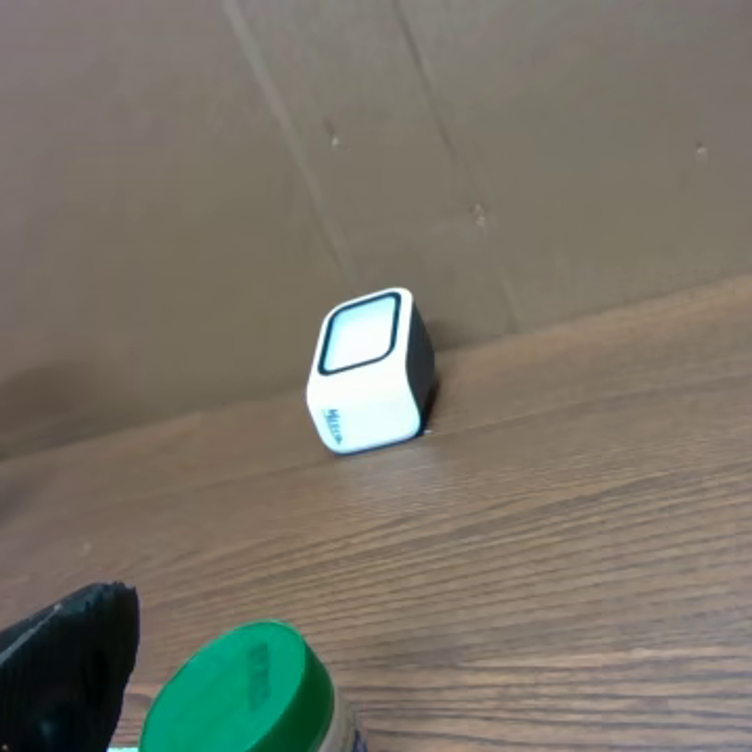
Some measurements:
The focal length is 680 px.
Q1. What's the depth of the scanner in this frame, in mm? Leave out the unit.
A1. 529

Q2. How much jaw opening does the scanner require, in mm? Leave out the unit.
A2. 108

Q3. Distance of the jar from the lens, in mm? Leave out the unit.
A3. 244

